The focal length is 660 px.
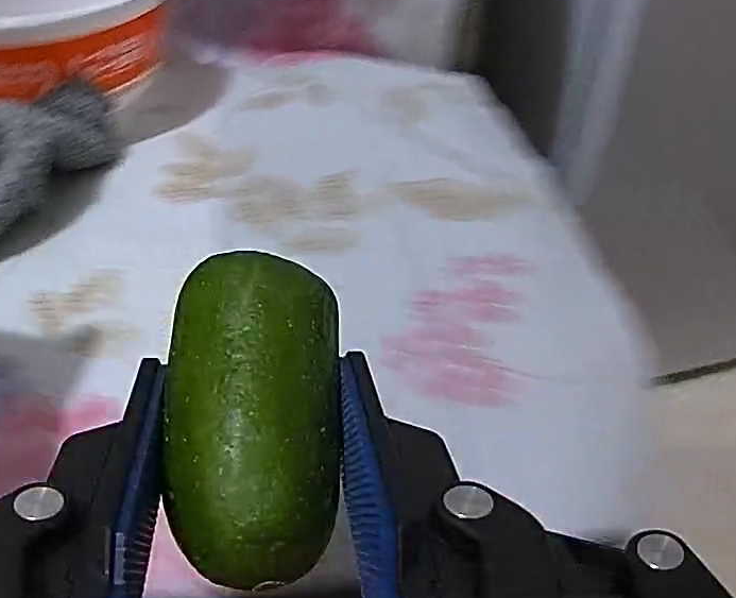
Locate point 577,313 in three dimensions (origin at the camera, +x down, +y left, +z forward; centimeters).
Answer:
(0.7, -7.8, 23.6)

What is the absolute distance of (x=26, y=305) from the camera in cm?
22.3

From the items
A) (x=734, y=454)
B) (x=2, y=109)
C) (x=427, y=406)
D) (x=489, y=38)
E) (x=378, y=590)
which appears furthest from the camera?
(x=734, y=454)

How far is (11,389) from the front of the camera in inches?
7.72

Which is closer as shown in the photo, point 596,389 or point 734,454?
point 596,389

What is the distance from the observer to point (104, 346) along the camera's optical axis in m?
0.21

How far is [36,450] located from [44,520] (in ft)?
0.42

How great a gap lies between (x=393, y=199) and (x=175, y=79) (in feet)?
0.56

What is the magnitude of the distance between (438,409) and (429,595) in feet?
0.43

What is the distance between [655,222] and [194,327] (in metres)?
0.55

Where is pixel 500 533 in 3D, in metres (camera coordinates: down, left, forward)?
(0.030, -0.018, 0.079)

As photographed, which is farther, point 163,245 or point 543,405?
point 163,245

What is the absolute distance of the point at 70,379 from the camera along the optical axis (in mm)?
202

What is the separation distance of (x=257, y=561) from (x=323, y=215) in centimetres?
19.3

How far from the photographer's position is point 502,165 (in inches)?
11.94

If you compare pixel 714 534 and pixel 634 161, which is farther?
pixel 714 534

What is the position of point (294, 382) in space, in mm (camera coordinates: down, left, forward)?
(14, 12, 107)

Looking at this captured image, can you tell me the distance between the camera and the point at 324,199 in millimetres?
279

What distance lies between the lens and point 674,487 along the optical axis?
2.308 ft

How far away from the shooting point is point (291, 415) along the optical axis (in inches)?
4.09

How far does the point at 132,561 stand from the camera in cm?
7.6

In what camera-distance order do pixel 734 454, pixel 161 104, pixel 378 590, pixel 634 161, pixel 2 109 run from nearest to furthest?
pixel 378 590 → pixel 2 109 → pixel 161 104 → pixel 634 161 → pixel 734 454

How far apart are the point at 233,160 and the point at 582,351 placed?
179 millimetres
